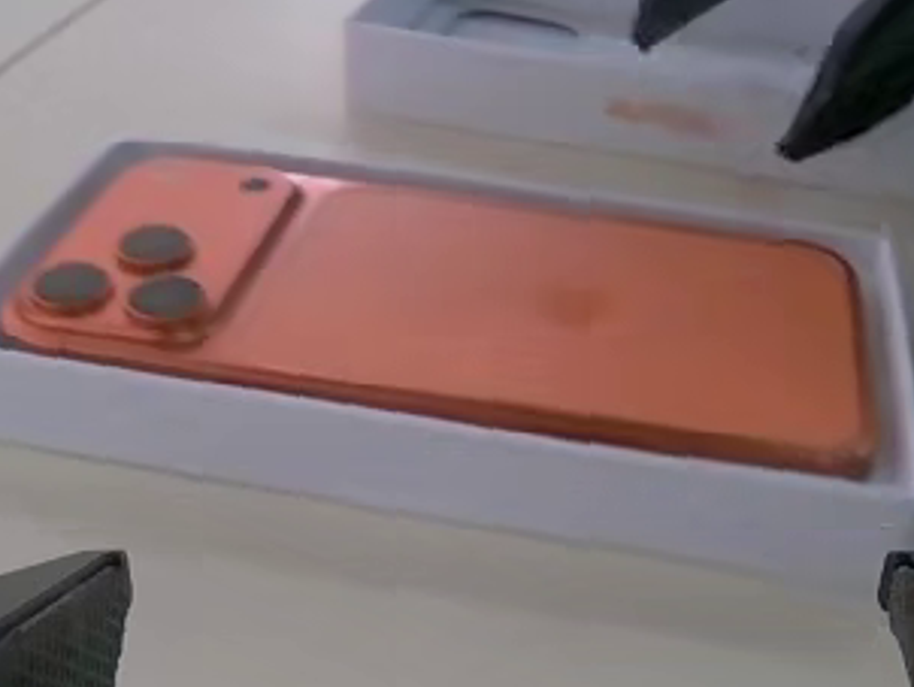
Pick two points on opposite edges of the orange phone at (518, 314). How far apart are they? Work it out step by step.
Physical size ~ 16.5 cm
Endpoints: (50, 247), (865, 365)
Size in pixels = sqrt((865 - 50)**2 + (365 - 247)**2) = 823 px
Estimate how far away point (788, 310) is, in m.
0.239
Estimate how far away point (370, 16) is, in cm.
36.2
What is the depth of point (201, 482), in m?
0.239
